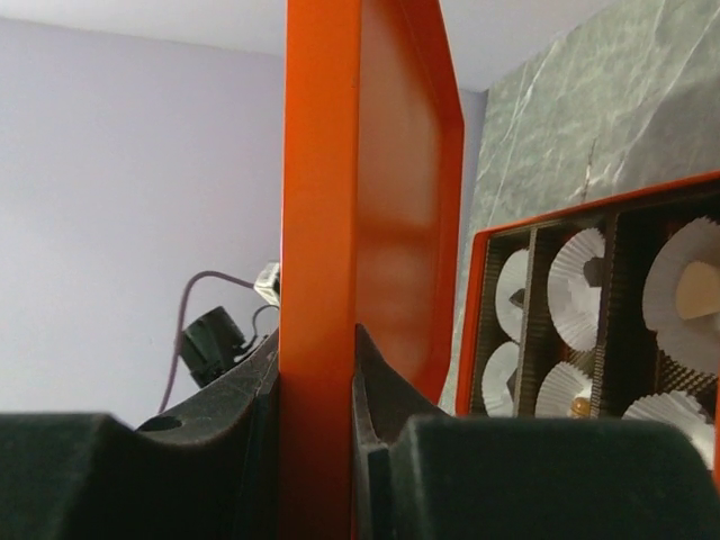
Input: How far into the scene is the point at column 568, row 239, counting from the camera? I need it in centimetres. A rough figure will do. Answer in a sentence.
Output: The depth of the point at column 568, row 239 is 41 cm.
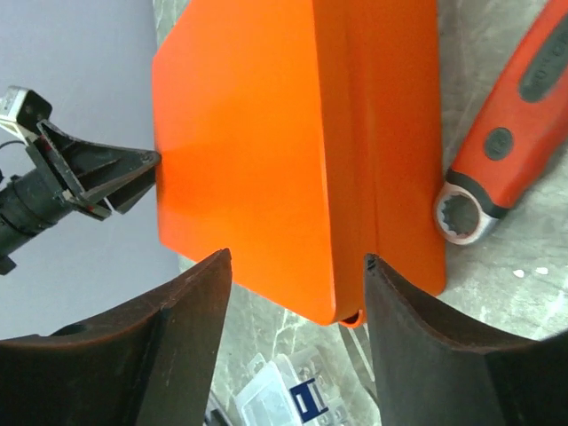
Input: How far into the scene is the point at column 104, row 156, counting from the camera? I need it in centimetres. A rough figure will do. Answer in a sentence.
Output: The depth of the point at column 104, row 156 is 40 cm.
